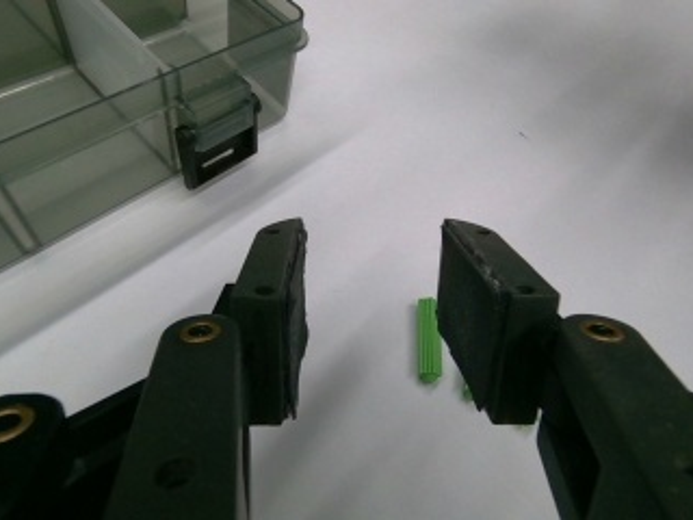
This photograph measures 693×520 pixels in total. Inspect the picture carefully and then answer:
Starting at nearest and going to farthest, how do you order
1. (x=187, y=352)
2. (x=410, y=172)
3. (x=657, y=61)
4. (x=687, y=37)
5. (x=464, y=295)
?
(x=187, y=352)
(x=464, y=295)
(x=410, y=172)
(x=657, y=61)
(x=687, y=37)

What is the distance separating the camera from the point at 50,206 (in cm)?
12.2

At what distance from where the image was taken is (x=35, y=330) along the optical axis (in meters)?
0.122

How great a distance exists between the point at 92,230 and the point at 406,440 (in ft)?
0.359

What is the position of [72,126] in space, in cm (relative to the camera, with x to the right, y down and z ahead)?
(-6.4, -3.1, 10.9)

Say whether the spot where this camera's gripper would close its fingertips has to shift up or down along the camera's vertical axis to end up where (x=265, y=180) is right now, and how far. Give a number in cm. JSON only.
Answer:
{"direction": "up", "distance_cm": 2.3}

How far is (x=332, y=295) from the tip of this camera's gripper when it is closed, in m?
0.041

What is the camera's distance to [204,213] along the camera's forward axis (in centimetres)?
15.0

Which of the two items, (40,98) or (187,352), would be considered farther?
(40,98)

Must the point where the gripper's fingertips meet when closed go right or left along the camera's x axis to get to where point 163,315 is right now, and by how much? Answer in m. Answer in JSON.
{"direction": "left", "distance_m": 0.055}

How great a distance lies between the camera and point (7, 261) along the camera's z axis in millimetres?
126

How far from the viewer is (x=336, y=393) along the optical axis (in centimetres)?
13.0

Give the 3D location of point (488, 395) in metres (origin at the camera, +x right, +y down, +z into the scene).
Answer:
(0.024, 0.023, 0.080)

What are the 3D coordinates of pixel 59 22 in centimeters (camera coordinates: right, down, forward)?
(-9.4, -7.7, 15.1)

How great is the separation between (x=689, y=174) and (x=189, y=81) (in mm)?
218

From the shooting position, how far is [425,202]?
17.2cm

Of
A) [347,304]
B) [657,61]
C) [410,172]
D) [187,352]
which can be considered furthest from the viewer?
[657,61]

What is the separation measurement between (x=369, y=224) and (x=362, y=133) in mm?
43

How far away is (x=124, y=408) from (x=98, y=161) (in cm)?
8.2

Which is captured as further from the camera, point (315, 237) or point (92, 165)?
point (315, 237)

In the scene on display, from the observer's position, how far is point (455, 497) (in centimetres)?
12.3

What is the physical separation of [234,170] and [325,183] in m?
0.032

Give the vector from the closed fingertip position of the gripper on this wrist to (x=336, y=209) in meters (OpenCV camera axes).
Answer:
(-0.007, -0.013, 0.054)

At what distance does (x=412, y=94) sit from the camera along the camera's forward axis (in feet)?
0.660

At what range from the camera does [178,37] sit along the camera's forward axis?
0.187 m

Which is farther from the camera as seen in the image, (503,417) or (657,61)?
(657,61)

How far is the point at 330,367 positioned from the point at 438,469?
40 mm
